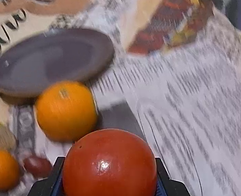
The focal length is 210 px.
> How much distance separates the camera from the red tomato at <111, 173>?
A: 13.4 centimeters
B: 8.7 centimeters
B
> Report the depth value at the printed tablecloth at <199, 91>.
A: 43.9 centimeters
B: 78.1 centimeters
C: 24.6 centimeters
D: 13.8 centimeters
C
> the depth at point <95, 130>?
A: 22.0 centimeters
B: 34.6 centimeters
A
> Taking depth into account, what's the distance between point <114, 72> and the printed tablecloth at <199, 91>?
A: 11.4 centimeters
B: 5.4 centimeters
A
